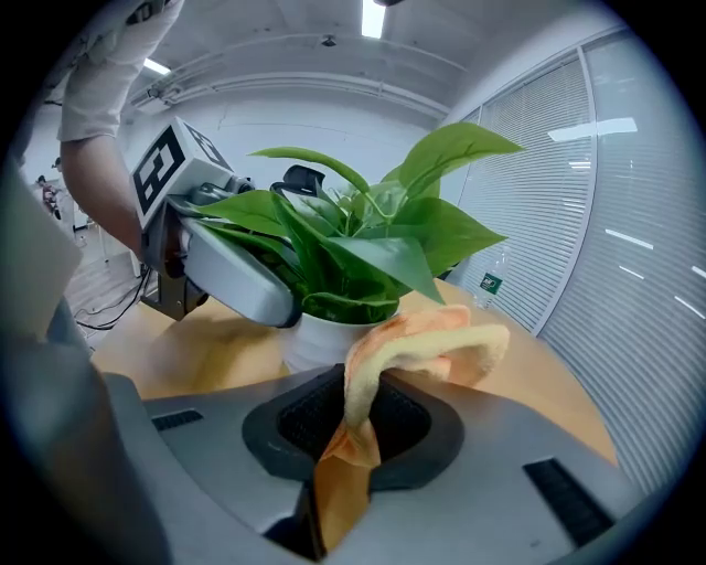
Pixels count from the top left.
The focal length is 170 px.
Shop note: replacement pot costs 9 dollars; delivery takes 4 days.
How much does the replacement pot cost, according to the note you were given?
The replacement pot costs 9 dollars.

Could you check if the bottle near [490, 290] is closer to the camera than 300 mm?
no

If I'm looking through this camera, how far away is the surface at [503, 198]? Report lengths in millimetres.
approx. 815 mm

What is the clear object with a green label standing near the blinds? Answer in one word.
Bottle

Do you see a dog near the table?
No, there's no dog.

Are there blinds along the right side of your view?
Yes, there are blinds along the right side.

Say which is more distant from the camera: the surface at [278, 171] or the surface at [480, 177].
the surface at [278, 171]

